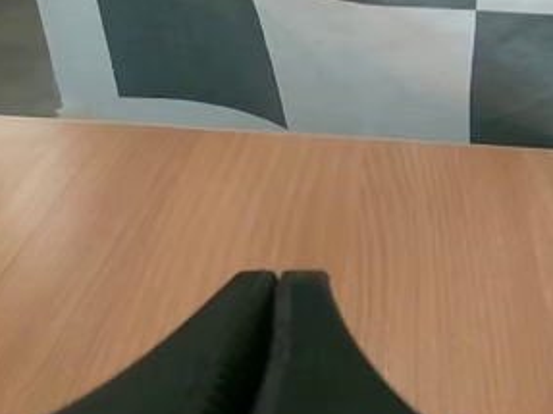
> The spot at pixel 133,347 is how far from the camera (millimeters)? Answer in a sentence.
The spot at pixel 133,347 lies at roughly 319 mm from the camera.
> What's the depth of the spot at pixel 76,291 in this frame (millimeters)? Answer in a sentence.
The estimated depth of the spot at pixel 76,291 from the camera is 350 mm.
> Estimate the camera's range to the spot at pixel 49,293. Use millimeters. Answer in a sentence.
From where the picture was taken, the spot at pixel 49,293 is about 350 mm away.
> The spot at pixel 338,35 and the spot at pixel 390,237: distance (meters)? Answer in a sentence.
The Euclidean distance from the spot at pixel 338,35 to the spot at pixel 390,237 measures 0.140 m.
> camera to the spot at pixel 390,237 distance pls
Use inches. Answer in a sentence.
The camera is separated from the spot at pixel 390,237 by 14.5 in.
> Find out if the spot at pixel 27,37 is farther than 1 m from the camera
yes
